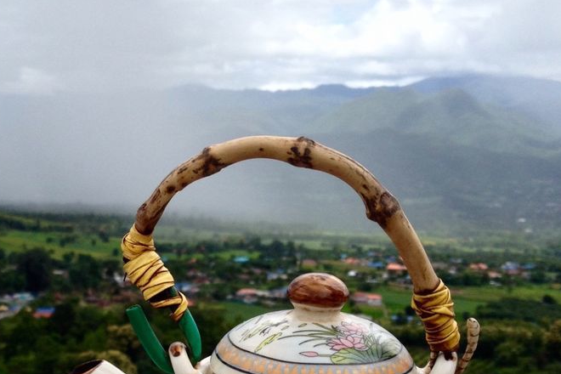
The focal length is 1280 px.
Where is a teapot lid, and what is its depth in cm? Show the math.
Location: (314, 350)
Opposite edges: (218, 343), (410, 357)
Size in the image = √((410 − 218)² + (357 − 343)²) = 193 px
Real size ≈ 6.7 cm
Depth = focal length × real size / size in the image = 1280 × 6.7 / 193 = 44.4 cm
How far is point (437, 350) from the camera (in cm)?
45.9
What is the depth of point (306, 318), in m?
0.46
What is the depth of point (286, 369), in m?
0.44
